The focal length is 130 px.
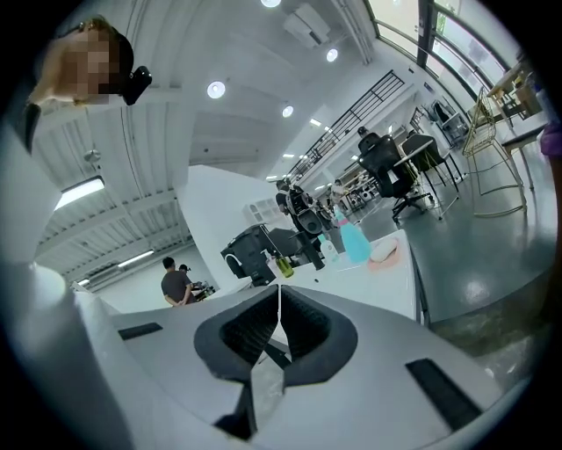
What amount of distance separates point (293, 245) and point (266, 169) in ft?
24.95

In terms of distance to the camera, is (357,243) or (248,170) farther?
(248,170)

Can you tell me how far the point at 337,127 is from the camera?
15.762ft

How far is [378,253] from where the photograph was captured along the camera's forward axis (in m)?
0.32

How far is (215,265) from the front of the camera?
1.86 meters

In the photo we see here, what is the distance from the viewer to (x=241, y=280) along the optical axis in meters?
1.37

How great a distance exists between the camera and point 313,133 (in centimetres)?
593.9

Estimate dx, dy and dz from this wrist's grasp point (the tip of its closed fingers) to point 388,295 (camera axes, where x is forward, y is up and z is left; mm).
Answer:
(82, -83, -205)

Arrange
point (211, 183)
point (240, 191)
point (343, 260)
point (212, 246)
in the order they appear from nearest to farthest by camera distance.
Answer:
point (343, 260) < point (212, 246) < point (211, 183) < point (240, 191)

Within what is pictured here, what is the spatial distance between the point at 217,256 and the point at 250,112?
5.83 m

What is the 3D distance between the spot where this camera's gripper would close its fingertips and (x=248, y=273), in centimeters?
196.2

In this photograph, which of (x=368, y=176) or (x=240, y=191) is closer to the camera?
(x=240, y=191)

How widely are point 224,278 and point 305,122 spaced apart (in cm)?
705.9

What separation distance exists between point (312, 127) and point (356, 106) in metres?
2.35

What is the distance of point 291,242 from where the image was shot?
5.165ft

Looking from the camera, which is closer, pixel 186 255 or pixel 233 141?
pixel 186 255

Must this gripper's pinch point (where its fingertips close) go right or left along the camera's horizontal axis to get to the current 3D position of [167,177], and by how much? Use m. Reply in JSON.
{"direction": "left", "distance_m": 1.994}

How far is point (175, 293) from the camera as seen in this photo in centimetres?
158.5

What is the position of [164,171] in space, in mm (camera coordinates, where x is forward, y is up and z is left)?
(1710, 842, 1945)

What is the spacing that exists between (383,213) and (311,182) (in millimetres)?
4693

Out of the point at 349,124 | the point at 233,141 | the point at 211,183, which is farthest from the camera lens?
the point at 233,141

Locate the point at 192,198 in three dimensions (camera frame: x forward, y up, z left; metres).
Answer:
(2.066, 0.425, 1.560)

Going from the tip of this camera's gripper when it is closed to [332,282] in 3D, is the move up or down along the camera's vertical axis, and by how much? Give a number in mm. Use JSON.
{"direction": "down", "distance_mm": 135}

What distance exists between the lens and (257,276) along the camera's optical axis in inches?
70.89

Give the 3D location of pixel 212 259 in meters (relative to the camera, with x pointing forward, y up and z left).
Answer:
(1.880, -0.576, 1.058)

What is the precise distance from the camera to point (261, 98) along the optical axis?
4.17 m

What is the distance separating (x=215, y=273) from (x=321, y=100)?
290.60 inches
